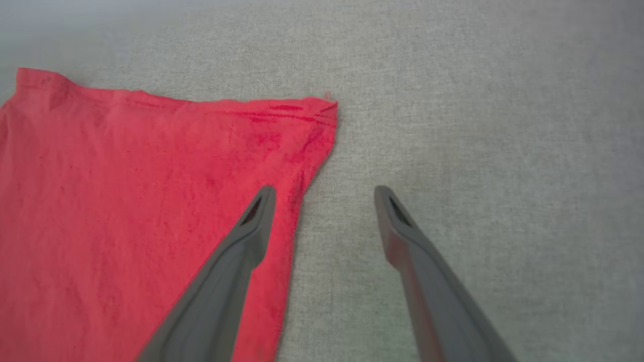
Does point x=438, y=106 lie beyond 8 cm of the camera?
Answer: yes
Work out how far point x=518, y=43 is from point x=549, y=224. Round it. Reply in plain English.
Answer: Measured in 3D, the distance from point x=518, y=43 to point x=549, y=224 is 14 cm.
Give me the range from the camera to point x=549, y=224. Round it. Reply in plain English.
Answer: The z-distance from the camera to point x=549, y=224 is 14 cm.
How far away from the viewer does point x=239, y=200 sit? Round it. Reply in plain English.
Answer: The scene depth at point x=239, y=200 is 16 cm.
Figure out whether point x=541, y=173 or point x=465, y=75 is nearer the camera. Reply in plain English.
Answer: Of point x=541, y=173 and point x=465, y=75, the one nearer the lens is point x=541, y=173.
